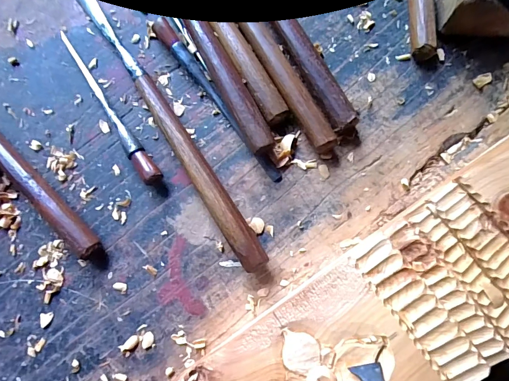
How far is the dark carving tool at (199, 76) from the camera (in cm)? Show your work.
Edge pixels: (155, 20), (276, 182)
Actual span parallel to the image plane ≈ 14.9 cm
Apparent span = sqrt((276 - 155)^2 + (182 - 20)^2) = 202 px
Focal length ≈ 360 px
Depth = focal length * actual span / apparent span = 360 * 14.9 / 202 = 26.6 cm
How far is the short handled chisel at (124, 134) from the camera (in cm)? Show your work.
Edge pixels: (60, 35), (159, 183)
Actual span parallel to the image plane ≈ 13.3 cm
Apparent span = sqrt((159 - 60)^2 + (183 - 35)^2) = 178 px
Depth = focal length * actual span / apparent span = 360 * 13.3 / 178 = 26.9 cm
